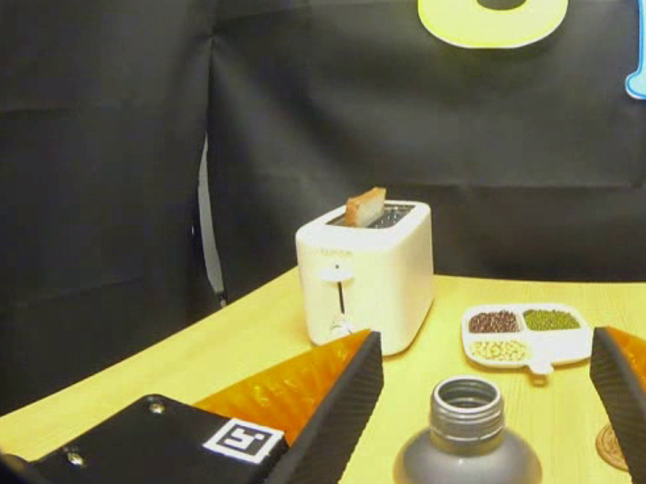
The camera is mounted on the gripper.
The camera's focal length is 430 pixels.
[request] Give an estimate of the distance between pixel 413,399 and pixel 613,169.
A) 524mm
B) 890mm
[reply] A
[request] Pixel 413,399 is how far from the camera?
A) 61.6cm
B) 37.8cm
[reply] B
